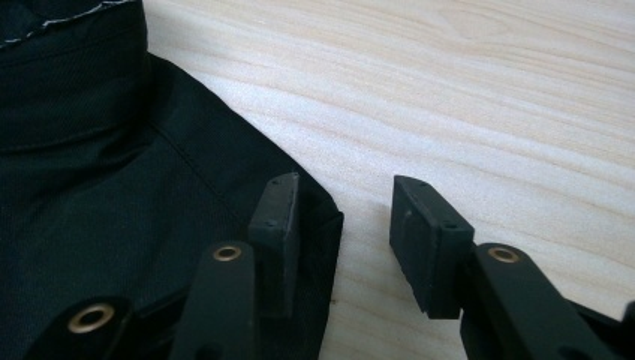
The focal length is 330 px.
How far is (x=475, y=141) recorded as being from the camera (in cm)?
12.3

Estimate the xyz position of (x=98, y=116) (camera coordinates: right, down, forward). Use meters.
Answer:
(-0.080, -0.023, 0.118)

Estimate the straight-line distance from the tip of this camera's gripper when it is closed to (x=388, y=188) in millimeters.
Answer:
18

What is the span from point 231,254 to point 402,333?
0.210 ft

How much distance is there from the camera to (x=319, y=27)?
146 mm

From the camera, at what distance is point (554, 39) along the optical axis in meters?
0.138

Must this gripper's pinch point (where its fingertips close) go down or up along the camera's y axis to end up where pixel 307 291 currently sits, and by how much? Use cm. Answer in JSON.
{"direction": "down", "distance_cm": 2.4}

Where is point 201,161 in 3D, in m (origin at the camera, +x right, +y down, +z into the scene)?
(-0.044, -0.007, 0.123)

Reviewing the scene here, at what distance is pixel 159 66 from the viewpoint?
139mm

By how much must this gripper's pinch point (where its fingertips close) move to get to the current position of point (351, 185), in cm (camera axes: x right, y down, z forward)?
(0.4, -0.5, 0.6)

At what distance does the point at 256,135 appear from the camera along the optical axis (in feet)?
0.413

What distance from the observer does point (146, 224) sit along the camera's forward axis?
4.32 inches

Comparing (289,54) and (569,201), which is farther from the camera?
(289,54)

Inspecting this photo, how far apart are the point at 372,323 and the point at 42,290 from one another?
9.5 centimetres

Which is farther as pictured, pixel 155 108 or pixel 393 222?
pixel 155 108

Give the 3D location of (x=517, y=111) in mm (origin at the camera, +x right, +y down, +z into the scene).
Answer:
(78, -26, 126)

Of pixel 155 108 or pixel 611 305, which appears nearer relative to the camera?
pixel 611 305

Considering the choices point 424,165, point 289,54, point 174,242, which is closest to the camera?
point 174,242

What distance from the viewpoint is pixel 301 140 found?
126 mm

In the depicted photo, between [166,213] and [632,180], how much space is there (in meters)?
0.163

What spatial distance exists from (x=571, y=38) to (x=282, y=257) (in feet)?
0.513

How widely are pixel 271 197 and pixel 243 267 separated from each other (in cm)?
2.3

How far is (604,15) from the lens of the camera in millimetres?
142

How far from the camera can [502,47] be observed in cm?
13.8

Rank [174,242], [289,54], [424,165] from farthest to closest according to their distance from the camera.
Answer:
1. [289,54]
2. [424,165]
3. [174,242]

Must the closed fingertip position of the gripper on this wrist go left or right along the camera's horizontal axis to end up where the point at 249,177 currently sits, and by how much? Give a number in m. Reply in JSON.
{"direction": "left", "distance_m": 0.033}
